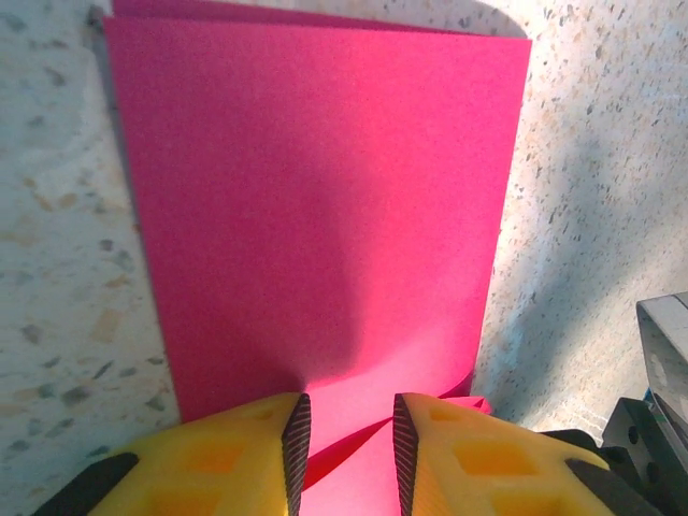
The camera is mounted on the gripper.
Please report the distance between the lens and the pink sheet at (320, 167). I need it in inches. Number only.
2.9
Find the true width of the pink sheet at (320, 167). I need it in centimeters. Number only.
6.8
